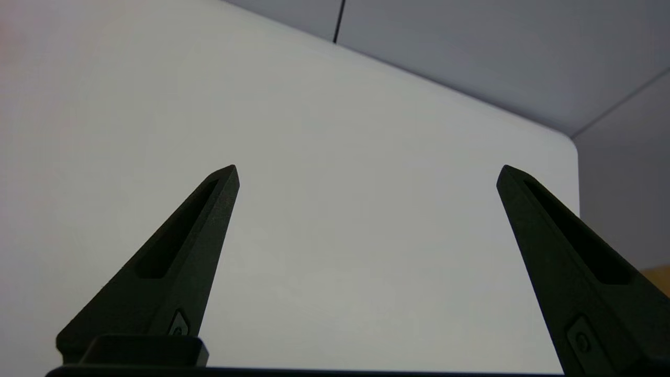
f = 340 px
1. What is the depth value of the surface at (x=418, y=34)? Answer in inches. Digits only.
18.2
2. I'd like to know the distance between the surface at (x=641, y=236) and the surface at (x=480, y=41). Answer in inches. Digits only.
22.9
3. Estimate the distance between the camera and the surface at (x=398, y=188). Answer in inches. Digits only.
16.8
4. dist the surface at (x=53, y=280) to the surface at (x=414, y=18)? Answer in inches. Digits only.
19.6
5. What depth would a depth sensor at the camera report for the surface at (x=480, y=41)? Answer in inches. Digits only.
17.6
